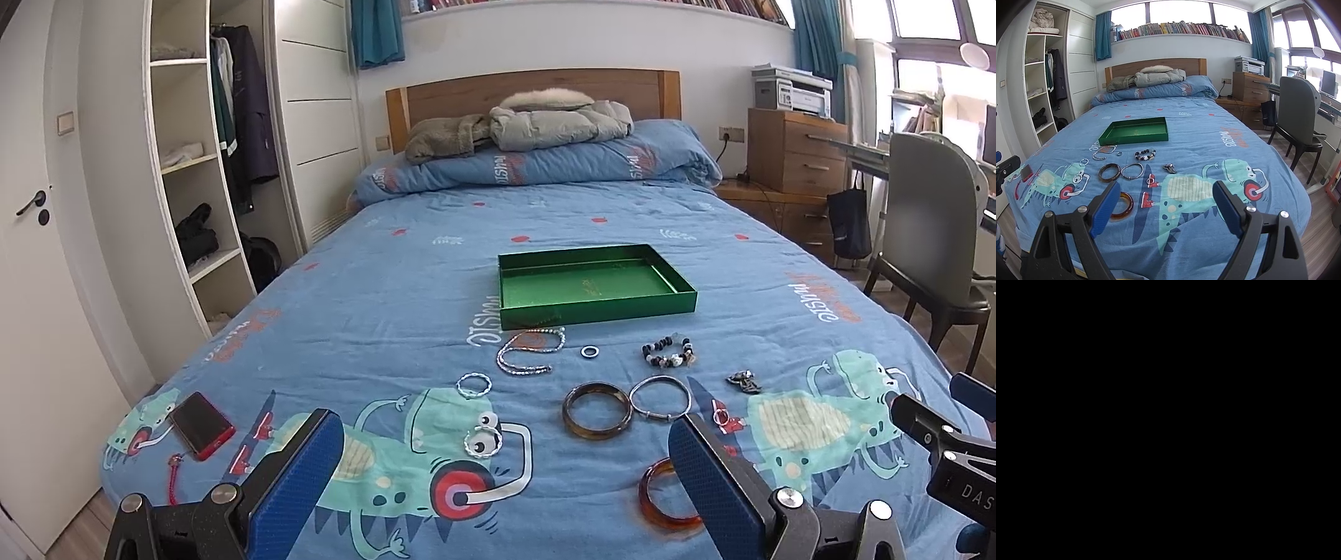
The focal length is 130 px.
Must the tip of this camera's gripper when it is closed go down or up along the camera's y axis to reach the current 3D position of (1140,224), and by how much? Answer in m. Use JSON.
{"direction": "down", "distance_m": 0.135}

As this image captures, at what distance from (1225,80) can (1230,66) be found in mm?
252

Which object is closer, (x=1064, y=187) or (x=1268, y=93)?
(x=1064, y=187)

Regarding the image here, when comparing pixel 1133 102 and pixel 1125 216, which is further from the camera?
pixel 1133 102

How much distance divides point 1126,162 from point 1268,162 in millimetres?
500

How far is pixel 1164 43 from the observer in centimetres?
156.0

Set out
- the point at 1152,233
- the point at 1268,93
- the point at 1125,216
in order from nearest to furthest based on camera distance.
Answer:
1. the point at 1152,233
2. the point at 1125,216
3. the point at 1268,93

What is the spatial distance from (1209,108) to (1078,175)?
1008 millimetres

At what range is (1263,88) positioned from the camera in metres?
1.403

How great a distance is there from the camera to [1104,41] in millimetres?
1452

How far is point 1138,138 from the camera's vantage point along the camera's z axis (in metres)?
0.524

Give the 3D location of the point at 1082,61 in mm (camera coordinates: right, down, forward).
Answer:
(-1251, -1235, 1364)

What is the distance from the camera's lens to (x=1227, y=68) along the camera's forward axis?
5.502 ft

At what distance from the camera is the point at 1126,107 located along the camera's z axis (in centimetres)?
115.0

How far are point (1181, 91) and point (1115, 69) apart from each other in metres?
1.177

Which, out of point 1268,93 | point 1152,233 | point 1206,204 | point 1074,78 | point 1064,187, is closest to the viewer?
point 1152,233

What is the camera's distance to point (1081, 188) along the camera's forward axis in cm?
33.2

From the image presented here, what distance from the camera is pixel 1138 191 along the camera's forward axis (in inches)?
12.65

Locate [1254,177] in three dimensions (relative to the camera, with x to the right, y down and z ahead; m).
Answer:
(0.257, 0.096, 0.317)

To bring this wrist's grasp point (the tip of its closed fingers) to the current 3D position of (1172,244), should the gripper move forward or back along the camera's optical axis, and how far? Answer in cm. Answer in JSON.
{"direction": "forward", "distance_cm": 7.3}

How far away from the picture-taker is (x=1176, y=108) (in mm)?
1010

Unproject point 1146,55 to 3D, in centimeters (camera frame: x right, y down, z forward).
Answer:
(-29.9, -136.8, 165.5)

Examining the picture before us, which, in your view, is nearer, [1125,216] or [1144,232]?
[1144,232]

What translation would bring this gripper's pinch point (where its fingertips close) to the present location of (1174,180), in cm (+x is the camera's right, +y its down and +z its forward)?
(2.1, 5.9, 22.0)

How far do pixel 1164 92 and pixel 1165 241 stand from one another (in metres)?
1.453

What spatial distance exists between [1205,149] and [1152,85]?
1.234 meters

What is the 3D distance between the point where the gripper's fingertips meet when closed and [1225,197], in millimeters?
61
